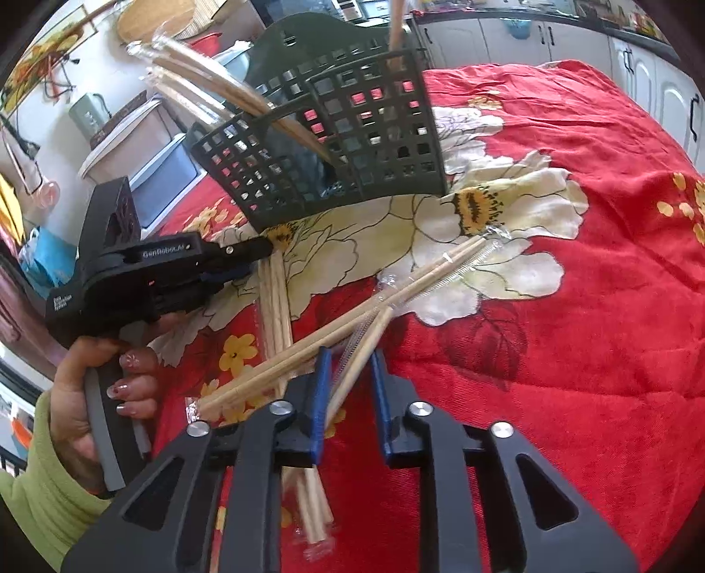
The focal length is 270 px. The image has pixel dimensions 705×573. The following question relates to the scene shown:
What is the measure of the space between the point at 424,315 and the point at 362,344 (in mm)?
33

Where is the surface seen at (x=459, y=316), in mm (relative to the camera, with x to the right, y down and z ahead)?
(51, 12, 118)

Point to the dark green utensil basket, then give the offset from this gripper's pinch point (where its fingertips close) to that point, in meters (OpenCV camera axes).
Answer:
(344, 146), offset (-0.005, -0.128, 0.025)

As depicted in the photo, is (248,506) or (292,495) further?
(292,495)

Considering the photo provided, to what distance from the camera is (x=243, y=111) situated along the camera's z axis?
13.7 centimetres

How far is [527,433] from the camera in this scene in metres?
0.077

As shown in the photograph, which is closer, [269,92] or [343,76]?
[343,76]

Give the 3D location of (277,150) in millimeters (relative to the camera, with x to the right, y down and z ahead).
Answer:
(-50, -96, 163)

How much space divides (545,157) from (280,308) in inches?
8.49

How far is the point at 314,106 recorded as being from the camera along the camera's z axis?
0.431ft

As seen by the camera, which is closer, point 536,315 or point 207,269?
point 536,315

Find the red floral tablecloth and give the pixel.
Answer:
(573,331)

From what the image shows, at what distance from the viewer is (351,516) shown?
85 mm

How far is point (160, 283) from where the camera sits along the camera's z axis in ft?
0.478

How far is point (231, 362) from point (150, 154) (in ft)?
2.781

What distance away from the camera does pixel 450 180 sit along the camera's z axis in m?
0.176

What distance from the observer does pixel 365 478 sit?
0.306 feet

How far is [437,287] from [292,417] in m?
0.093

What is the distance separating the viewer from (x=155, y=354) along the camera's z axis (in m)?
0.151
